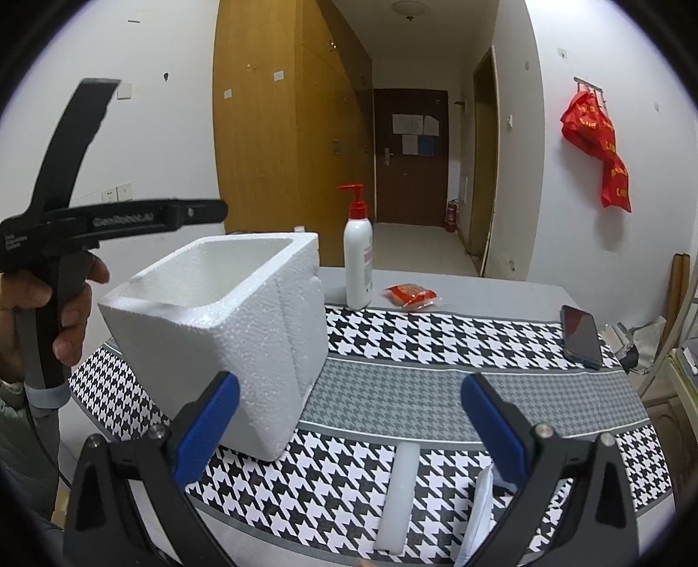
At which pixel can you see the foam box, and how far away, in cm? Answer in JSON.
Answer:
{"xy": [244, 322], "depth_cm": 15.7}

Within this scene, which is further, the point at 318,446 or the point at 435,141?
the point at 435,141

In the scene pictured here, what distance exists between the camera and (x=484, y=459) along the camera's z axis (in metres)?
0.199

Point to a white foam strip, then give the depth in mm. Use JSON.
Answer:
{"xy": [397, 496], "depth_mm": 174}

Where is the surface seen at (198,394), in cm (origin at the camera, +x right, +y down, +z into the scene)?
(-11.5, 7.4, 17.2)

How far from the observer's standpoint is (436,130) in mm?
3043

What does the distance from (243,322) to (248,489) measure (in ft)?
0.538

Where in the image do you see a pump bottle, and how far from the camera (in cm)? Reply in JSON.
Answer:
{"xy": [358, 257], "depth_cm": 40.3}

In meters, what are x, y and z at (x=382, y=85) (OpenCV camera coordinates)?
(0.465, -2.994, 2.883)

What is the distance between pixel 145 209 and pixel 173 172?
145.4 centimetres

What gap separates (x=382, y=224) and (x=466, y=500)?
3.905m

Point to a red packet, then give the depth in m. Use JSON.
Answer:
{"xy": [409, 295], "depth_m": 0.438}

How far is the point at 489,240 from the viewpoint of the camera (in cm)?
192.8

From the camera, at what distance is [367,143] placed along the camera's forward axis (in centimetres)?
294.6

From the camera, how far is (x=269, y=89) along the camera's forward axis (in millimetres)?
1120

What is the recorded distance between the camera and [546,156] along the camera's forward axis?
87.7 centimetres

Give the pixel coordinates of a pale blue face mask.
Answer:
(479, 510)

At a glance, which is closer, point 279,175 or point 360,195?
point 360,195

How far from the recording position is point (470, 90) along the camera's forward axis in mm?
2048

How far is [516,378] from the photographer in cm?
28.5

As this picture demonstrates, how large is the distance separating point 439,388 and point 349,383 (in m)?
0.108

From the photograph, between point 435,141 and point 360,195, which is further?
point 435,141

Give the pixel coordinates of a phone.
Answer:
(579, 336)
